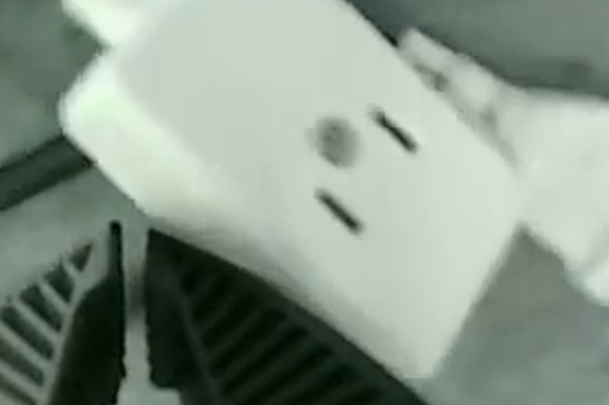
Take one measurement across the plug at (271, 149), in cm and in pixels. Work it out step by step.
Physical span: about 3.1 cm
Edge pixels: (206, 248), (360, 17)
Span in pixels = sqrt((360 - 206)^2 + (248 - 17)^2) = 278 px
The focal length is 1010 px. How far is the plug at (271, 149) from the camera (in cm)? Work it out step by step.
Depth = focal length * physical span / span in pixels = 1010 * 3.1 / 278 = 11.3 cm
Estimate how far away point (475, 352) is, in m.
0.14
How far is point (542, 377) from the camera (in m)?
0.14
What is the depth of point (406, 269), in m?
0.11
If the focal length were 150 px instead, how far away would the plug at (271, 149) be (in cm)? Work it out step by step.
Depth = focal length * physical span / span in pixels = 150 * 3.1 / 278 = 1.7 cm
